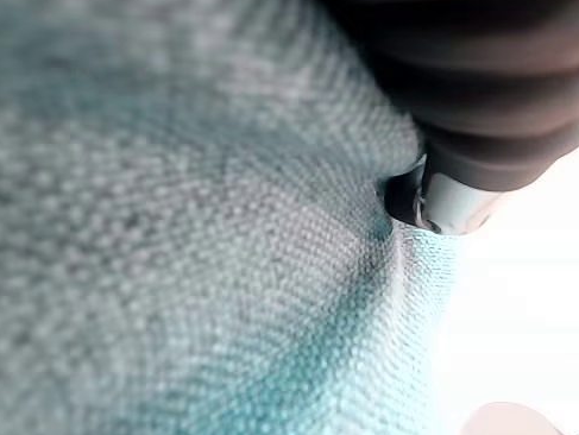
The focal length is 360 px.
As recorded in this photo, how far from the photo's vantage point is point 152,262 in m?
0.066

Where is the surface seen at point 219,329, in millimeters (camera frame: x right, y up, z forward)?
(-14, -22, 73)

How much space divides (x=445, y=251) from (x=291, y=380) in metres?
0.075

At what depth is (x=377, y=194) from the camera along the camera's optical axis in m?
0.091

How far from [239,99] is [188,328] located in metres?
0.044

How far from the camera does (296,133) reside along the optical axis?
0.218 ft

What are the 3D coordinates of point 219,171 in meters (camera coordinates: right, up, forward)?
(-0.013, 0.008, 0.066)

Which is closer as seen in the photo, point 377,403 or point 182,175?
point 182,175

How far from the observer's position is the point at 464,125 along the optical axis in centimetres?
6.6

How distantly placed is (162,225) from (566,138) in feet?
0.252

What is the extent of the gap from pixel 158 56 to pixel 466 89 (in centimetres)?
4.9

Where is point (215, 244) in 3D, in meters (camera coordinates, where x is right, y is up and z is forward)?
(-0.014, -0.005, 0.070)

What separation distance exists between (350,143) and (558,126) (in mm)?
37

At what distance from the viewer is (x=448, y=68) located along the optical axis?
0.059 meters

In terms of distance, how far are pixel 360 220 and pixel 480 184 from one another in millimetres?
28

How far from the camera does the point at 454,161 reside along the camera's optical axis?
0.076 meters

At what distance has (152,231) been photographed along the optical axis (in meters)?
0.065

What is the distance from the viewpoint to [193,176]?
2.57 inches

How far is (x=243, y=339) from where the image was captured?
7.4 centimetres

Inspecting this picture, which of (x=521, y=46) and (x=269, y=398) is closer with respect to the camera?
(x=521, y=46)
